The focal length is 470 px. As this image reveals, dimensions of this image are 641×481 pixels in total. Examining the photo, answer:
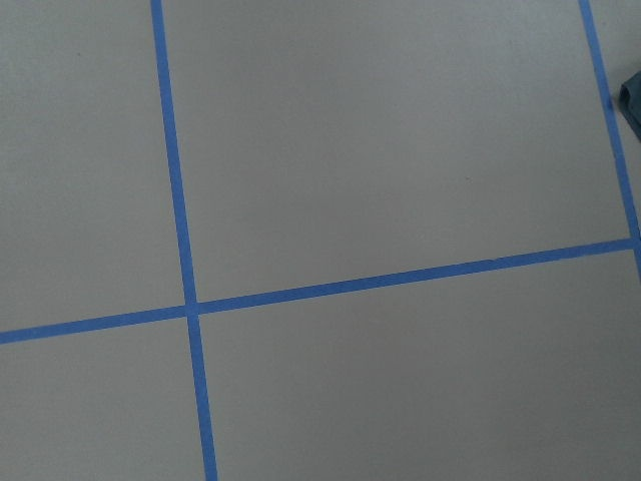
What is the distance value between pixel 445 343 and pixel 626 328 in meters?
0.164

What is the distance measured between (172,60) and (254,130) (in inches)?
3.93

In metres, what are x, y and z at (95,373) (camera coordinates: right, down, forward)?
(-0.192, 0.111, 0.396)

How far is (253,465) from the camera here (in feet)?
1.287

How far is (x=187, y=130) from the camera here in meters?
0.418

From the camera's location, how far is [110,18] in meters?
0.427

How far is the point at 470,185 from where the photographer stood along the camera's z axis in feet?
1.380

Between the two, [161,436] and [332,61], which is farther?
[332,61]

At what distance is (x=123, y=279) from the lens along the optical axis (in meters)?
0.404

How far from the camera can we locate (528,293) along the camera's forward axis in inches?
16.25

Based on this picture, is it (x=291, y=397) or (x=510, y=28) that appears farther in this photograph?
(x=510, y=28)

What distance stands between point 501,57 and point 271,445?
40.5 centimetres

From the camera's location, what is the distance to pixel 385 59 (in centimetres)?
43.0

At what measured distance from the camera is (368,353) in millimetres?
404

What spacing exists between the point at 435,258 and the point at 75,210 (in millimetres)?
319

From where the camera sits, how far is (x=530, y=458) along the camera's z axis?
399mm

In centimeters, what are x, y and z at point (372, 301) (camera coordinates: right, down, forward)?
(4.5, 5.1, 40.8)

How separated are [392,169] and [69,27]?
1.058ft

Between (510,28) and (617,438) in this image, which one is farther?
(510,28)

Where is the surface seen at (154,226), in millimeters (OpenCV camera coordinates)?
(-146, -14, 409)

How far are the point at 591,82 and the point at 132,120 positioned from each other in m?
0.424
